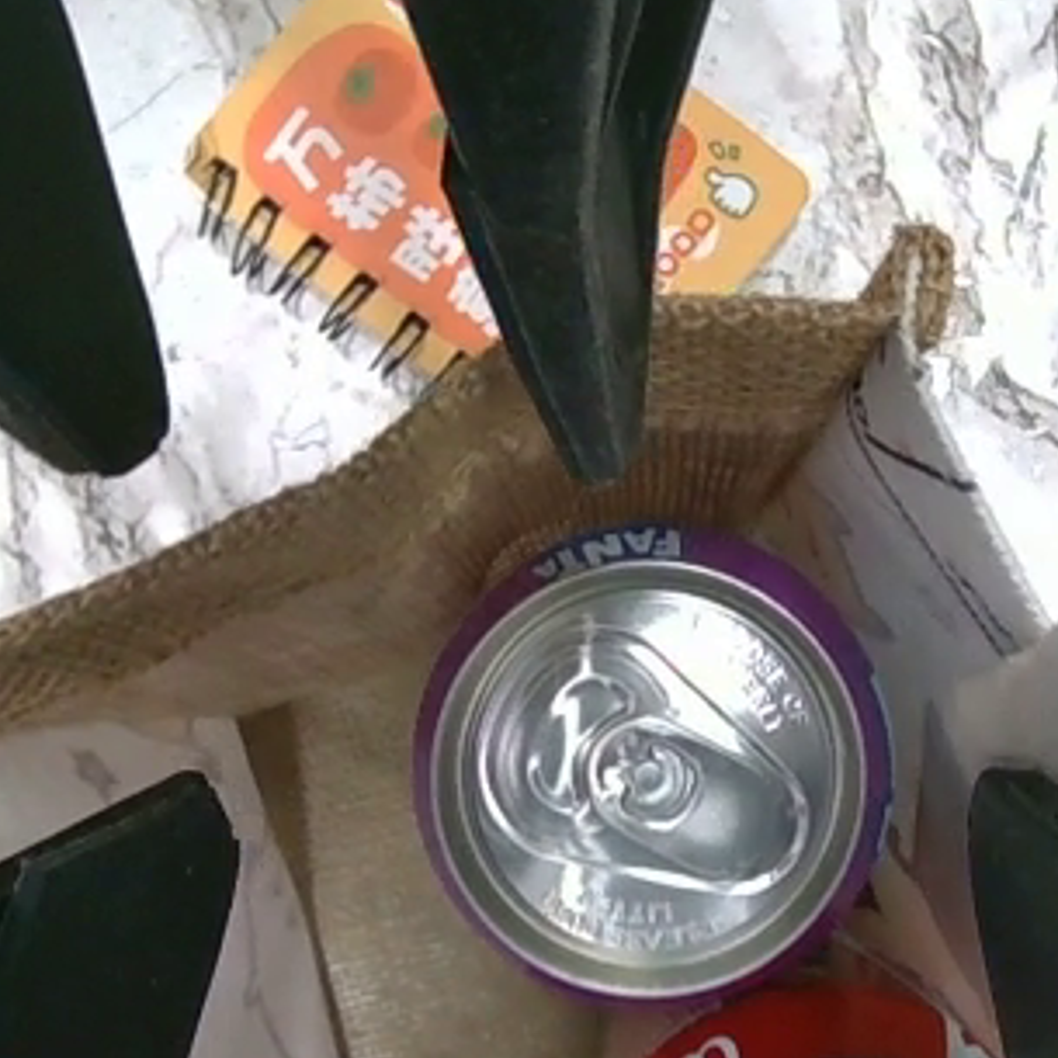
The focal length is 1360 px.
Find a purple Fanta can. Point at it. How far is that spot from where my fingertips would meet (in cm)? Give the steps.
Where the fingertips would meet: at (599, 805), depth ≈ 14.9 cm
Purple Fanta can: at (657, 737), depth ≈ 16.8 cm
Ahead = object depth - fingertip depth = 16.8 - 14.9 = 1.9 cm
Right of the fingertips ≈ 0.6 cm
Down from the fingertips ≈ -0.6 cm
Straight-line distance = √(ahead² + right² + down²) = √(1.9² + 0.6² + (-0.6)²) = 2.1 cm
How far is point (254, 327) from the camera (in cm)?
28.3
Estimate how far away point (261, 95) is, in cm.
27.3
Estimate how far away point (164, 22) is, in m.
0.28
